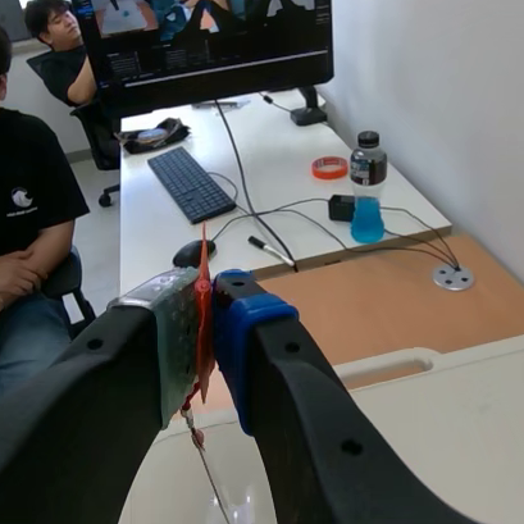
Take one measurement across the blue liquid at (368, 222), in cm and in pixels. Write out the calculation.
Physical span ≈ 9.3 cm
Opposite edges: (368, 197), (368, 242)
Apparent span = 242 − 197 = 45 px
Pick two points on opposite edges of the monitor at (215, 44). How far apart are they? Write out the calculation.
Physical span ≈ 60.4 cm
Opposite edges: (86, 44), (332, 44)
Apparent span = 332 − 86 = 246 px
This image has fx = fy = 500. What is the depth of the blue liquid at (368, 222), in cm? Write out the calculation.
Depth = focal length × physical span / apparent span = 500 × 9.3 / 45 = 103.3 cm
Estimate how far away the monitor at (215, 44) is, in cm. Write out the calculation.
Depth = focal length × physical span / apparent span = 500 × 60.4 / 246 = 122.8 cm
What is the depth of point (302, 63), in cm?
128.3
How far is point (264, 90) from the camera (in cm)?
131.6
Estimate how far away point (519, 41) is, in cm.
76.9
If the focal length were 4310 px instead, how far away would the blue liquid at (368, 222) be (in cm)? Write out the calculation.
Depth = focal length × physical span / apparent span = 4310 × 9.3 / 45 = 890.7 cm
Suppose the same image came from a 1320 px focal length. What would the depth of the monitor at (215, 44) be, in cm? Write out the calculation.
Depth = focal length × physical span / apparent span = 1320 × 60.4 / 246 = 324.1 cm
